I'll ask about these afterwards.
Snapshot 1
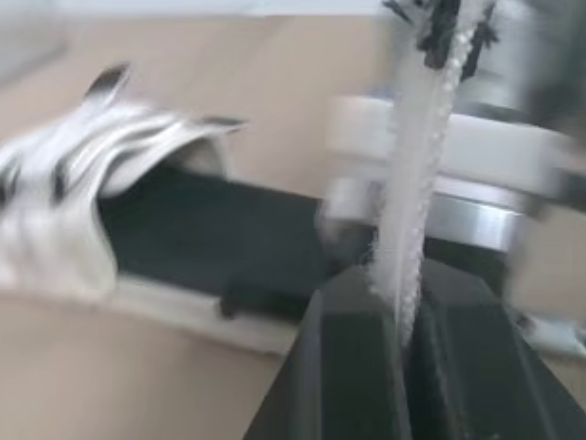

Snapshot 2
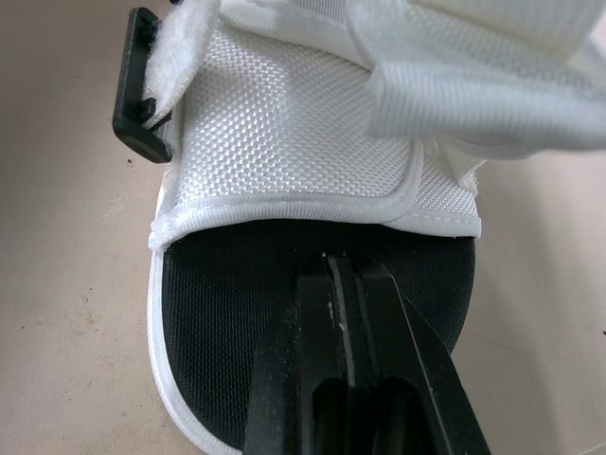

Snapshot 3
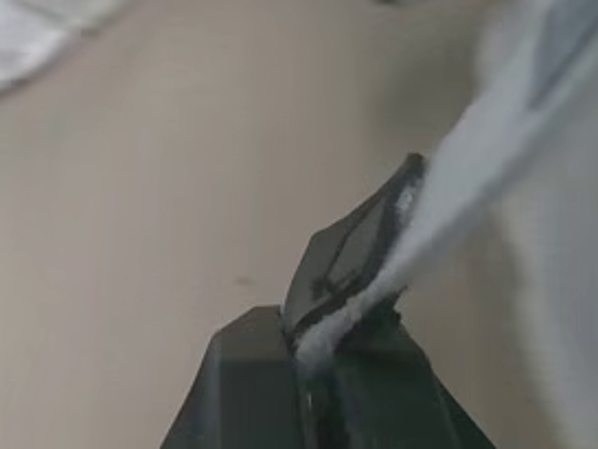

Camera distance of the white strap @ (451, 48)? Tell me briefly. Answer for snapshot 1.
Somewhere near 73 mm.
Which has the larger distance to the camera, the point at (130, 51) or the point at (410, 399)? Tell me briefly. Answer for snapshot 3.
The point at (130, 51), by depth.
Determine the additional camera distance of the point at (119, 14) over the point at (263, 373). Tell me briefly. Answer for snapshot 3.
237 mm farther.
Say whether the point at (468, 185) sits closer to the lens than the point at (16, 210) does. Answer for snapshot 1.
yes
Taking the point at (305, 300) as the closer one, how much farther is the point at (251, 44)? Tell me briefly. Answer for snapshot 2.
22 mm.
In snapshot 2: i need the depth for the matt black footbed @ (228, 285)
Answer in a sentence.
The matt black footbed @ (228, 285) sits about 91 mm away.
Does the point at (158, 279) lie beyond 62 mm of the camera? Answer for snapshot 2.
yes
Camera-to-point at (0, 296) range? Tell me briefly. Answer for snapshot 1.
Roughly 417 mm from the viewpoint.
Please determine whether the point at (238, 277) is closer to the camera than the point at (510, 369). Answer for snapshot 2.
yes
